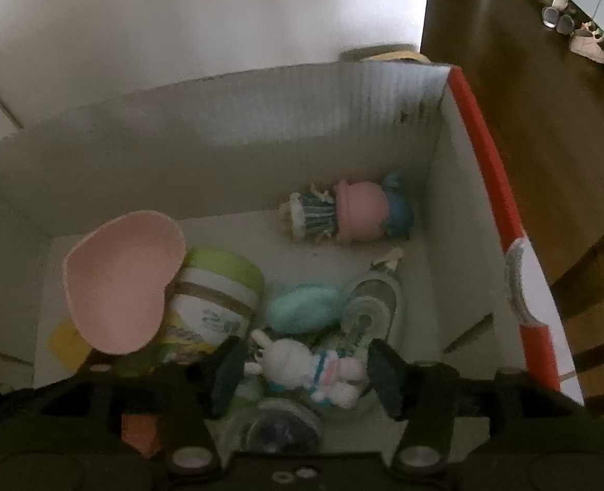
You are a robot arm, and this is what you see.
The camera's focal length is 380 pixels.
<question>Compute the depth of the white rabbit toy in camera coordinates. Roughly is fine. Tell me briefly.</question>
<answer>That's 17cm.</answer>
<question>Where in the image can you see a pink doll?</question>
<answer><352, 209></answer>
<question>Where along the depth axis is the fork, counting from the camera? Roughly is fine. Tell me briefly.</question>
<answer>There isn't a fork in this view.</answer>
